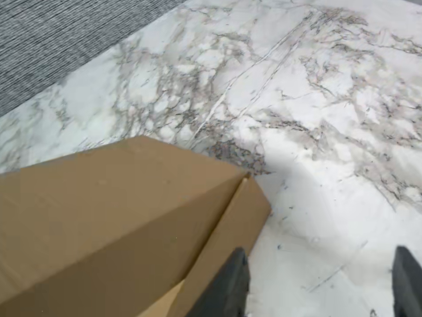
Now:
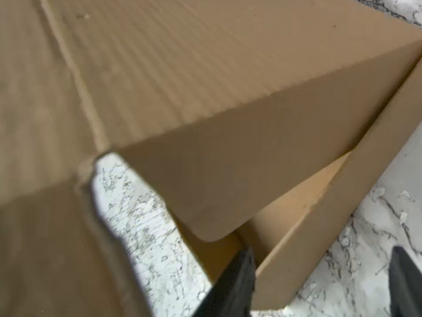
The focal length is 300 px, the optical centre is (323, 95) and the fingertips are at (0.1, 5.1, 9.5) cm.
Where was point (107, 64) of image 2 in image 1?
out of view
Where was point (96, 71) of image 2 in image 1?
out of view
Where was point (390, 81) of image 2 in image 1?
[212, 214]
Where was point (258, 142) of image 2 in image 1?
[89, 293]
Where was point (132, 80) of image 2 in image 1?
out of view
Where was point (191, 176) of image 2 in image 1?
out of view
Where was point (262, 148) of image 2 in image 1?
[93, 296]
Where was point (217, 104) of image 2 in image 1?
[50, 269]
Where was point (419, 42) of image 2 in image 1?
[232, 179]
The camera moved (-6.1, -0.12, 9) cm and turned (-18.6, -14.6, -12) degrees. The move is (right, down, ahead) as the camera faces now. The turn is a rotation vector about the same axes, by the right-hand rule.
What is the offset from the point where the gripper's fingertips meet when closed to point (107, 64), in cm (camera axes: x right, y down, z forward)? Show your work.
In image 1: out of view, so can't triangulate
Depth by eye ≈ 9.1 cm
Right of the camera = (x - centre x) * depth / focal length = (107 - 323) * 9.1 / 300 = -6.6 cm
Down from the camera = (y - centre y) * depth / focal length = (64 - 95) * 9.1 / 300 = -0.9 cm
From the fingertips = (right, down, depth) - fingertips = (-6.6, -0.9, 9.1) - (0.1, 5.1, 9.5) = (-6.7, -6.0, -0.4) cm
Is that point where the fingertips would close? no
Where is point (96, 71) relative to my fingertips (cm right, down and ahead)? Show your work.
In image 1: out of view, so can't triangulate
Depth by eye ≈ 8.7 cm
Right of the camera = (x - centre x) * depth / focal length = (96 - 323) * 8.7 / 300 = -6.6 cm
Down from the camera = (y - centre y) * depth / focal length = (71 - 95) * 8.7 / 300 = -0.7 cm
From the fingertips = (right, down, depth) - fingertips = (-6.6, -0.7, 8.7) - (0.1, 5.1, 9.5) = (-6.7, -5.8, -0.8) cm
Is that point where the fingertips would close? no
